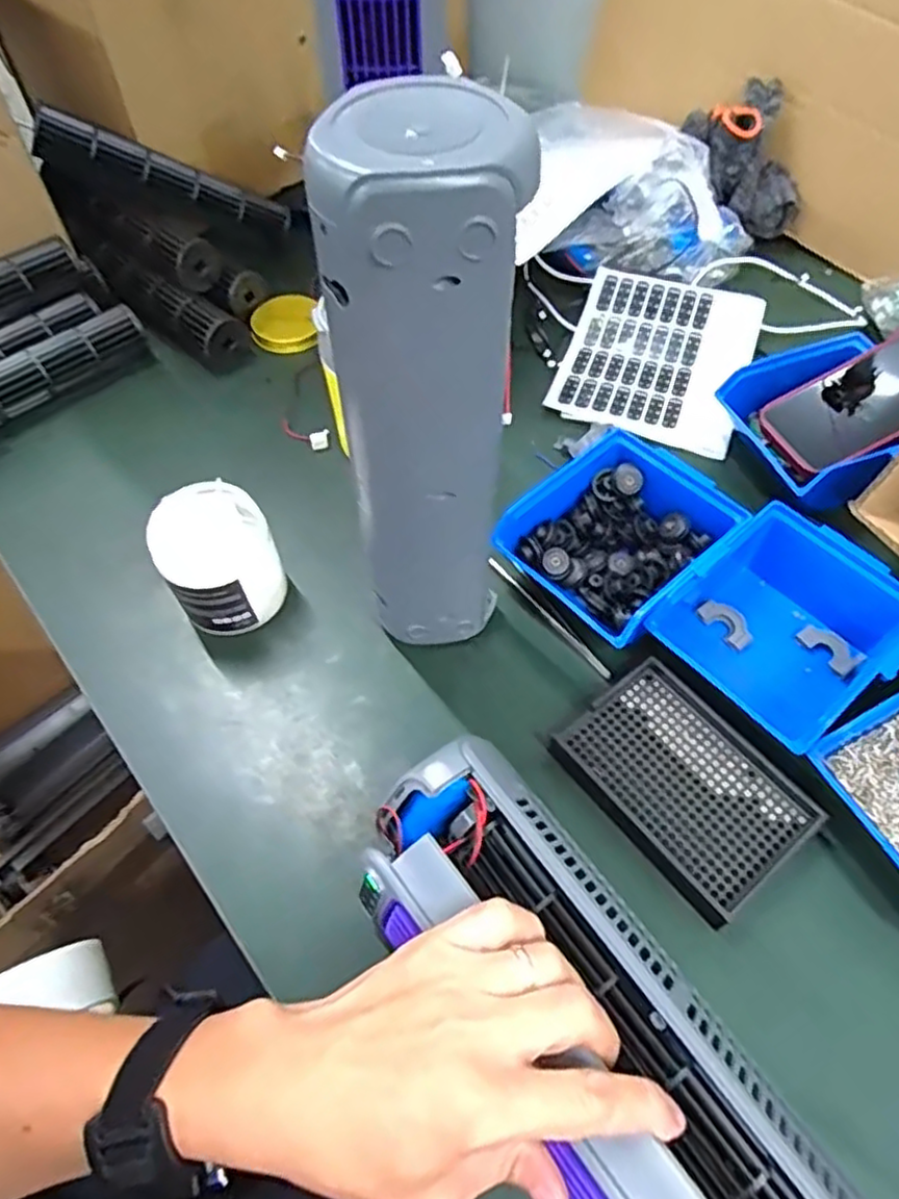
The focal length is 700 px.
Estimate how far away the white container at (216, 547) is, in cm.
48.5
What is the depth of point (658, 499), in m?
0.46
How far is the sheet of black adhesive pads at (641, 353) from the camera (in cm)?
63.5
